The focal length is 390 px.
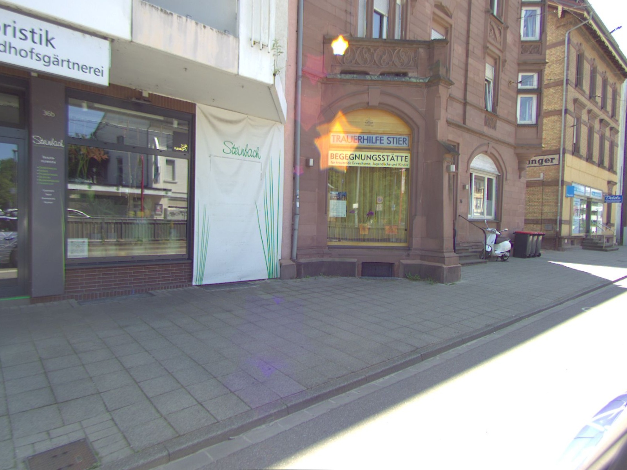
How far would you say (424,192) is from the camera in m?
9.59

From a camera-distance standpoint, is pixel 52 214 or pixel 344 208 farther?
pixel 344 208

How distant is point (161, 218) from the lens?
23.0 ft

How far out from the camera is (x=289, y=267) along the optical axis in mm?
8419

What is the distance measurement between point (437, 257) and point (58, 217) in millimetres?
7663

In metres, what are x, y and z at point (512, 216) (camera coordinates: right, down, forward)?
(8.39, -0.75, 17.12)

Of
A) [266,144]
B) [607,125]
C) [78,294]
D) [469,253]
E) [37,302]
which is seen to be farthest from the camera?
[607,125]

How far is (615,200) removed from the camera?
92.9 feet

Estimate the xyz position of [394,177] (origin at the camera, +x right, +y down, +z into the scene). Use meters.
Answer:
(2.08, -1.43, 10.24)

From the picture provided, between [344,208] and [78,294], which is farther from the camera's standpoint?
[344,208]

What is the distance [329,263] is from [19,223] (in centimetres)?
603

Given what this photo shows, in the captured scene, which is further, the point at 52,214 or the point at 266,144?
the point at 266,144

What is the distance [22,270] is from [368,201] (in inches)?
295

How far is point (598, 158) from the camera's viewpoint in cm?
2611

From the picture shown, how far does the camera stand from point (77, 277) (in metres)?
5.75

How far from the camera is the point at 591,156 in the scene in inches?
990

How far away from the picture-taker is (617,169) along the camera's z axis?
30052mm

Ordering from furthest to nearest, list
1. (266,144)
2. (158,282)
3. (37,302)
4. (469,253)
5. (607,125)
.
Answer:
(607,125) > (469,253) > (266,144) > (158,282) > (37,302)

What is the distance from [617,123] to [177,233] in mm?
34782

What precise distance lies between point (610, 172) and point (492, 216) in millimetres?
18868

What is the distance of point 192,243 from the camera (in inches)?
278

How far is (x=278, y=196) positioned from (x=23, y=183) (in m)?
4.59

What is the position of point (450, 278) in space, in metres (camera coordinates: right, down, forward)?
(3.12, 0.96, 9.18)
